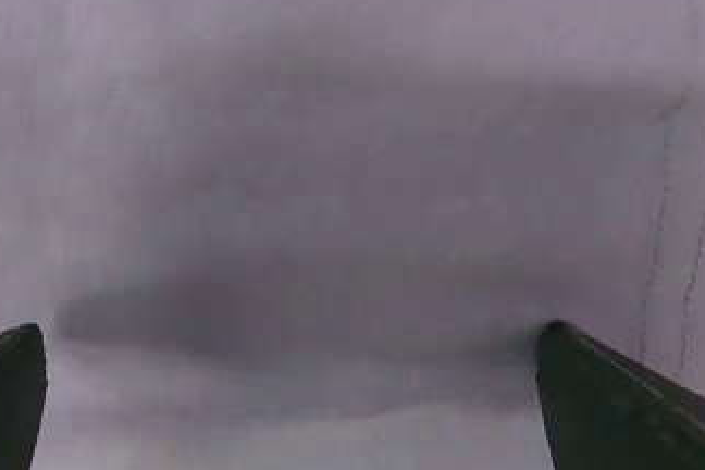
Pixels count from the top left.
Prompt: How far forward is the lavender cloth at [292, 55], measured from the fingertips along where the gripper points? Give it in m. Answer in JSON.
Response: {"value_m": 0.025}

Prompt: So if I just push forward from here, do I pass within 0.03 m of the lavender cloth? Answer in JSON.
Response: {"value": false}

